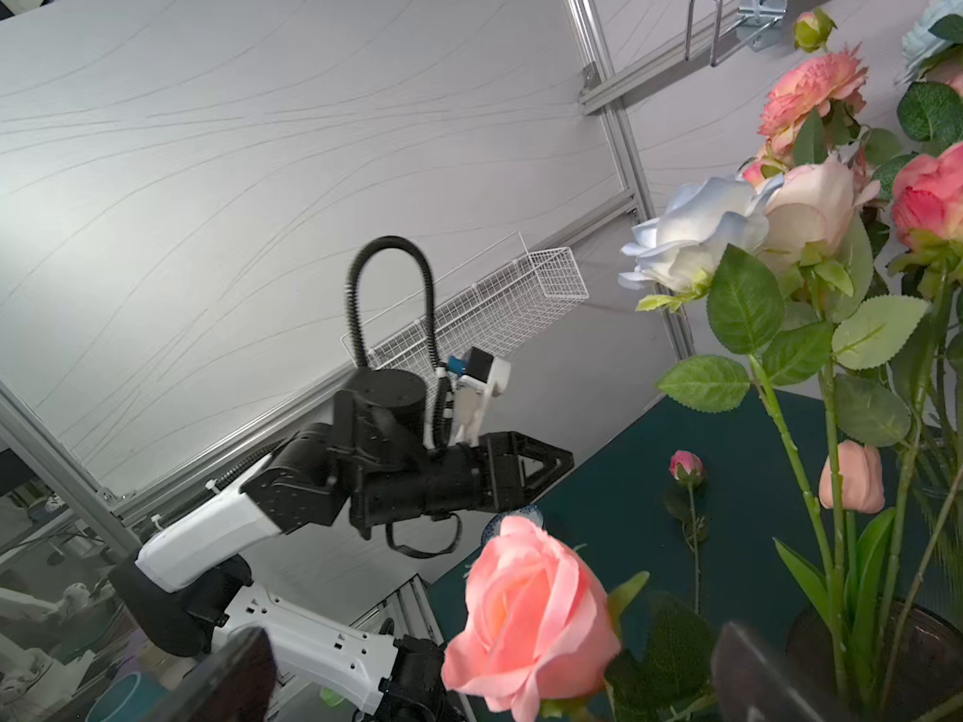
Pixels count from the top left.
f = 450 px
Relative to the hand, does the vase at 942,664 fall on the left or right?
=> Pretty sure it's right.
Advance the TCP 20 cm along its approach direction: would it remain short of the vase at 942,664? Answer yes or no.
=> No
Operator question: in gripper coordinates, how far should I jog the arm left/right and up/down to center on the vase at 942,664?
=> Move the gripper 28.0 cm to the right and 17.6 cm down.
